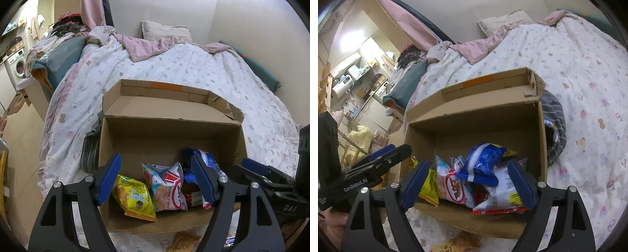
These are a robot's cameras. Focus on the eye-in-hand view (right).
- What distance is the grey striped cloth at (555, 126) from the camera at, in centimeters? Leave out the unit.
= 17.9
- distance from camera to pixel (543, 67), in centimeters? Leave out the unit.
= 31.9
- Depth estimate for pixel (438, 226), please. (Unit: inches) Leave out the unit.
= 8.3
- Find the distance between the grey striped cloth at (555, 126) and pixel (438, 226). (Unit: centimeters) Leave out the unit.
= 33.9
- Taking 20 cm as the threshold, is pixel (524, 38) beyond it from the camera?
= yep
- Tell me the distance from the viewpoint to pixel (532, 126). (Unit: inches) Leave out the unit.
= 8.2
